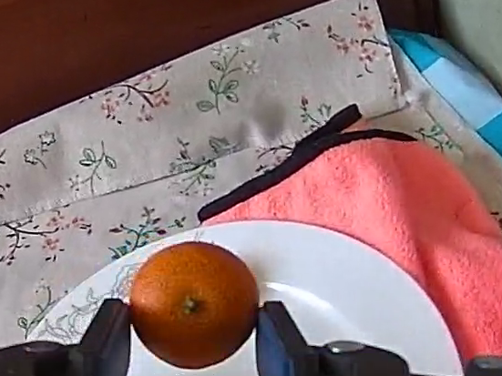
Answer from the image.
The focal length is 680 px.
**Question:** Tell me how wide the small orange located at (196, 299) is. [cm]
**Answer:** It measures about 2.7 centimeters.

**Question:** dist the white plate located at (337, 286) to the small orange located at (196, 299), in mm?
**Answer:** Just about 154 millimeters.

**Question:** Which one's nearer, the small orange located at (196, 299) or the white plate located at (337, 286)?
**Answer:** Should be the small orange.

